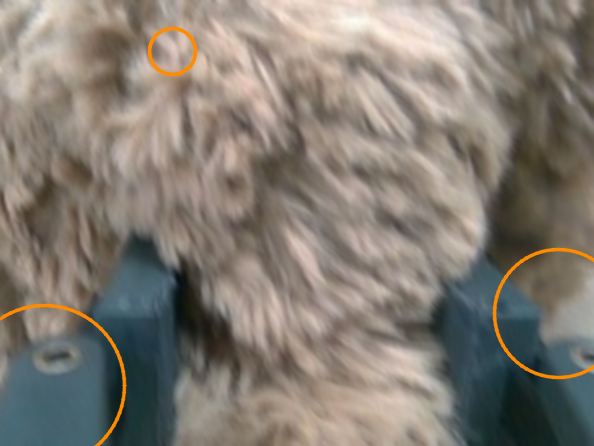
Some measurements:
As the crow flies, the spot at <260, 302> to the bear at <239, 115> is 2.6 cm.
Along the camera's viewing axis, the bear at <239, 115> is 7.4 cm out.
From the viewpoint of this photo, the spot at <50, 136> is 8.2 cm away.
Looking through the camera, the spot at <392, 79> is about 7.4 cm away.
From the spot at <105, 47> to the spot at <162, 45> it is 0.8 cm.
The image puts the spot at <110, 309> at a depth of 7.0 cm.
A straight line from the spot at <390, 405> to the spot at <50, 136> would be 6.2 cm long.
